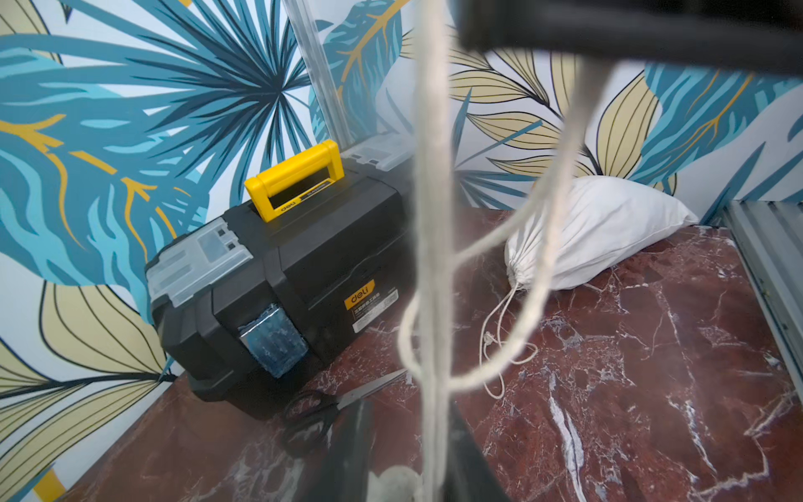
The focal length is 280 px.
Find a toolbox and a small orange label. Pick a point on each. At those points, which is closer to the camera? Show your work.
Toolbox: at (269, 288), depth ≈ 29.5 cm
Small orange label: at (366, 290), depth ≈ 39.1 cm
Comparison: 29.5 < 39.1
Answer: toolbox
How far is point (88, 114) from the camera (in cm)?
34.2
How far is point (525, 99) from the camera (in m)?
0.493
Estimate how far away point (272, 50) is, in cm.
54.1
